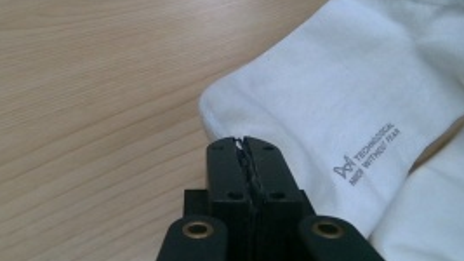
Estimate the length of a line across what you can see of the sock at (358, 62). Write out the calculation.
Actual size ≈ 7.3 cm
Endpoints: (316, 14), (429, 142)
Apparent size = √((429 - 316)² + (142 - 14)²) = 171 px
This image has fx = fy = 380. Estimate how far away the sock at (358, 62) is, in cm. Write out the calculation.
Distance from the camera = focal length · actual size / apparent size = 380 · 7.3 / 171 = 16.2 cm
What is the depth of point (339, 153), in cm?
13.6
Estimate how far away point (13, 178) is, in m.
0.181
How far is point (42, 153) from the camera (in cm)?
18.9
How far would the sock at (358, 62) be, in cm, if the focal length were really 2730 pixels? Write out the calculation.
Distance from the camera = focal length · actual size / apparent size = 2730 · 7.3 / 171 = 116.5 cm
